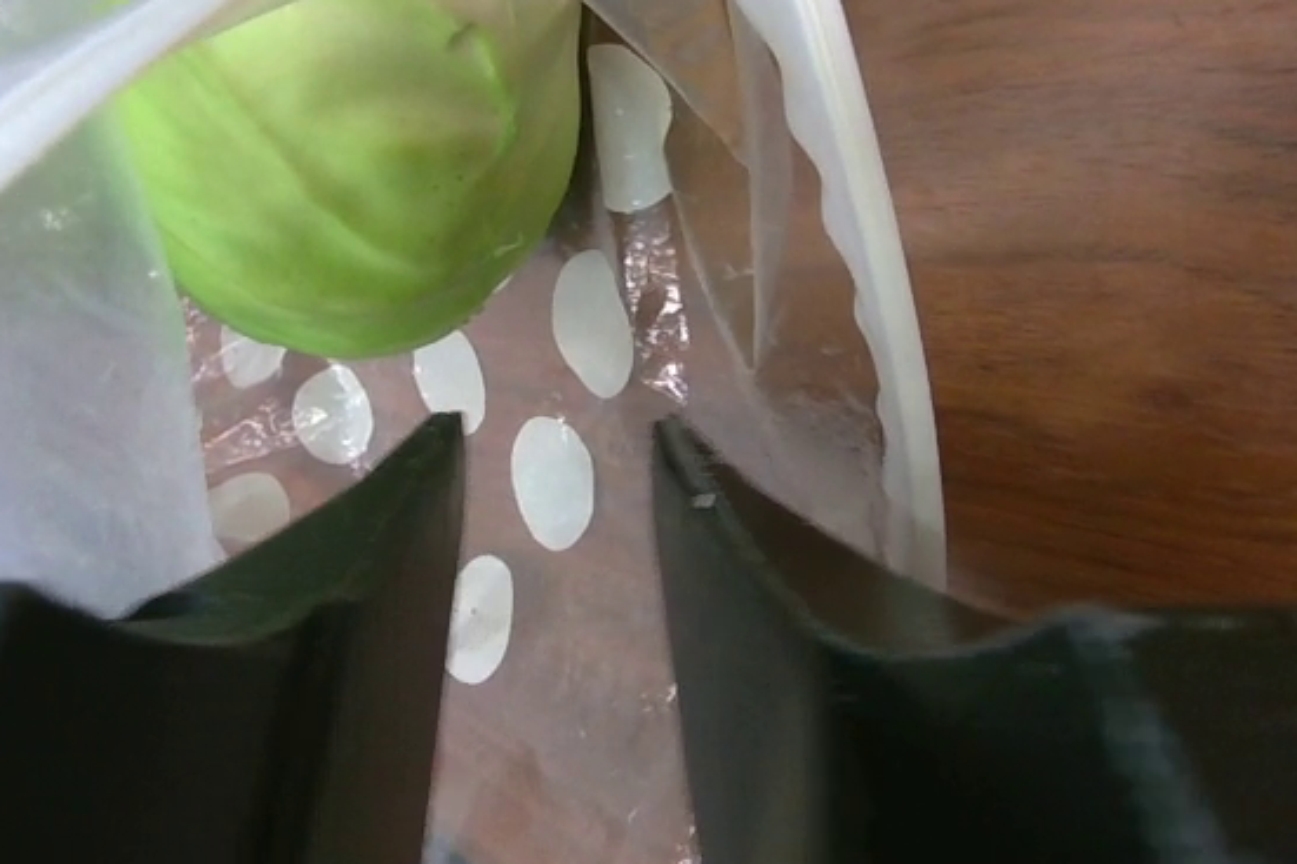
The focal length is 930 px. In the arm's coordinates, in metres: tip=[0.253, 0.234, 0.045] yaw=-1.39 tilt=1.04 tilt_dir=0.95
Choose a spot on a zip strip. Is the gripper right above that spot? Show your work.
Zip strip: at (872, 236)
Where the gripper would land: (692, 394)
Error right in the image ≈ 0.035 m
Error up in the image ≈ 0.032 m
Image right, in the arm's axes = (cos(yaw), sin(yaw)) = (cos(-1.39), sin(-1.39)) = (0.180, -0.984)
Image up, in the arm's axes = (-sin(yaw), cos(yaw)) = (0.984, 0.180)
Move = error right × image right + error up × image up = 0.035 × (0.180, -0.984) + 0.032 × (0.984, 0.180) = (0.038, -0.029) m
Goal = tip + move = (0.253, 0.234) + (0.038, -0.029) = (0.291, 0.205) m
Length of the move = √(0.038² + (-0.029)²) = 0.048 m
Lined up (within 0.02 m)? 0.048 ≥ 0.02, so no
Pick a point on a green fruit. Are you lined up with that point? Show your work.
Green fruit: at (356, 142)
Where the gripper would land: (692, 394)
Error right in the image ≈ -0.010 m
Error up in the image ≈ 0.046 m
Image right, in the arm's axes = (cos(yaw), sin(yaw)) = (cos(-1.39), sin(-1.39)) = (0.180, -0.984)
Image up, in the arm's axes = (-sin(yaw), cos(yaw)) = (0.984, 0.180)
Move = error right × image right + error up × image up = -0.010 × (0.180, -0.984) + 0.046 × (0.984, 0.180) = (0.043, 0.018) m
Goal = tip + move = (0.253, 0.234) + (0.043, 0.018) = (0.296, 0.252) m
Length of the move = √(0.043² + 0.018²) = 0.047 m
Lined up (within 0.02 m)? 0.047 ≥ 0.02, so no
